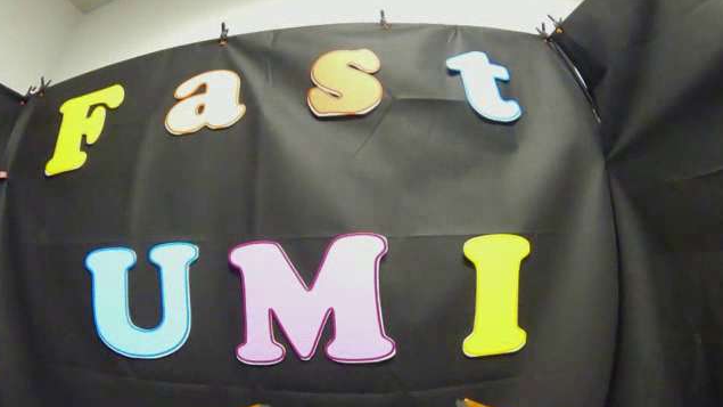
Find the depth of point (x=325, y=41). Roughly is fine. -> 0.82 meters.
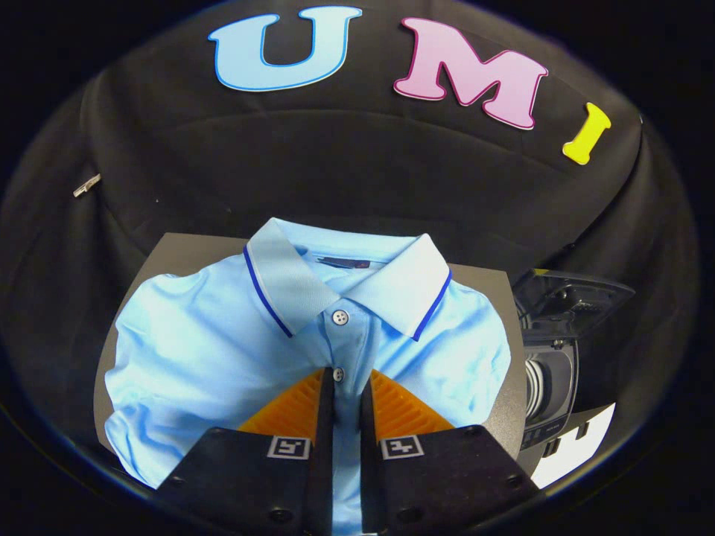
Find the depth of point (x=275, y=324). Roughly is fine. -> 0.16 meters.
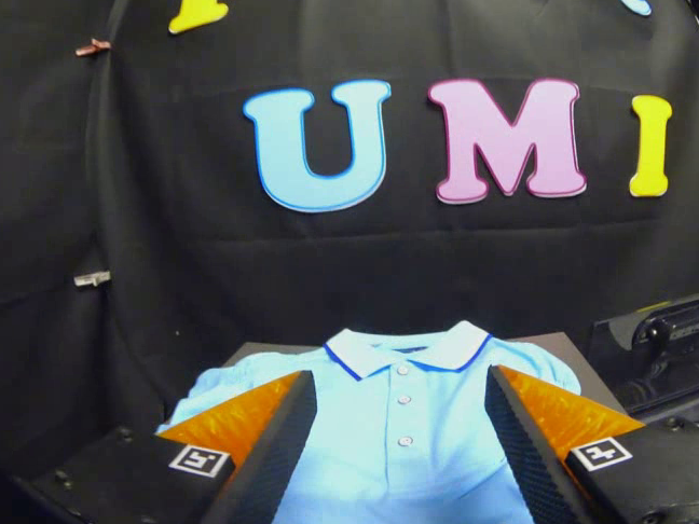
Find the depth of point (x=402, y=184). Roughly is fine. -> 0.76 meters.
